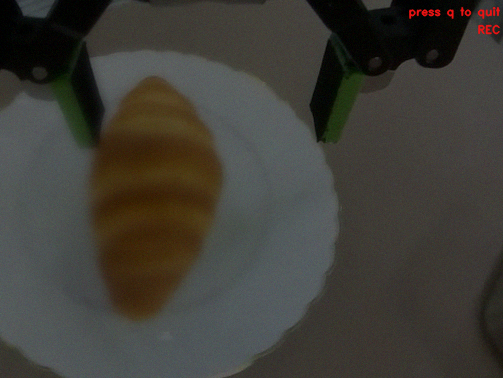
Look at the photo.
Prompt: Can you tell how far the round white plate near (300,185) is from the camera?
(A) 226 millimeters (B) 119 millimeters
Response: (A)

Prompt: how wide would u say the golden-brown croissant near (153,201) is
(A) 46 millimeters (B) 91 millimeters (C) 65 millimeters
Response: (C)

